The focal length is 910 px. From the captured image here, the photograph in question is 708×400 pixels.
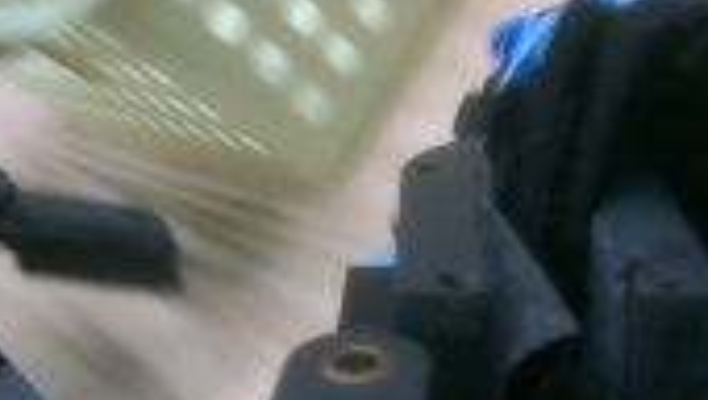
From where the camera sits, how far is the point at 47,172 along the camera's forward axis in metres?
0.367

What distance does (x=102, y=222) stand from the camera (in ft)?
0.705

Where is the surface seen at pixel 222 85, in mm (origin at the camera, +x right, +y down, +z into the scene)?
(-30, -27, 214)

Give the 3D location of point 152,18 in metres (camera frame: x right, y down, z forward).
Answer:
(-0.043, -0.039, 0.197)

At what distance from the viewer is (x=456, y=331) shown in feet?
0.251

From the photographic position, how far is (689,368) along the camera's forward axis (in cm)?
7.3

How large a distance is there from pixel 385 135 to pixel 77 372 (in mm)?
116

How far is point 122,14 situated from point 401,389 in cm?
14.5

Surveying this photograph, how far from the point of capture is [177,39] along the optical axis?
0.203 meters

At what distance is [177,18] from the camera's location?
0.660 feet

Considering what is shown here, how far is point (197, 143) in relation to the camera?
29.9 cm

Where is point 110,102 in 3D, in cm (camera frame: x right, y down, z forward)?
(-7.5, -3.1, 28.9)

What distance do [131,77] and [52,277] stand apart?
5.3 cm

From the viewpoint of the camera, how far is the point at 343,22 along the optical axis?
0.756 feet

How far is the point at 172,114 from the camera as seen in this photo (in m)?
0.255
